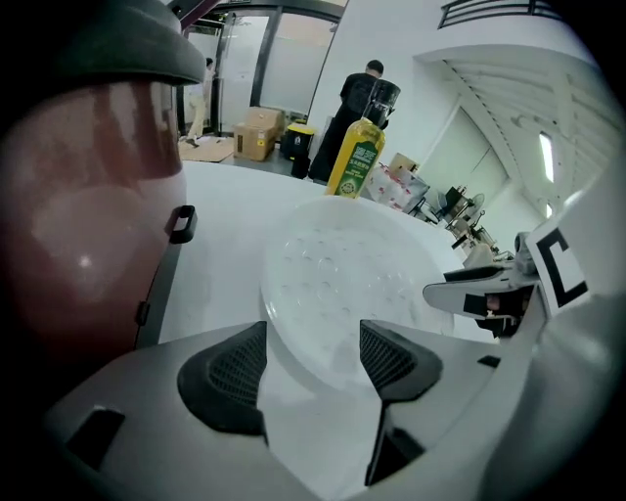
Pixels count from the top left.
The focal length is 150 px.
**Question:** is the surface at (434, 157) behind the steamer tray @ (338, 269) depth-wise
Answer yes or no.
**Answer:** Yes

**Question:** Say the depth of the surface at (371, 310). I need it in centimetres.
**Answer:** 15.6 centimetres

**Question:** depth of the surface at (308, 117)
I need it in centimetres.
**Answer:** 187.8 centimetres

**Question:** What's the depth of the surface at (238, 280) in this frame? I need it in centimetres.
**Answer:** 13.7 centimetres

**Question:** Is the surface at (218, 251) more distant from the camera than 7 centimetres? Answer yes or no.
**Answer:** Yes

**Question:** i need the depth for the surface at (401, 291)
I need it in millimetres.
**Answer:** 181 millimetres

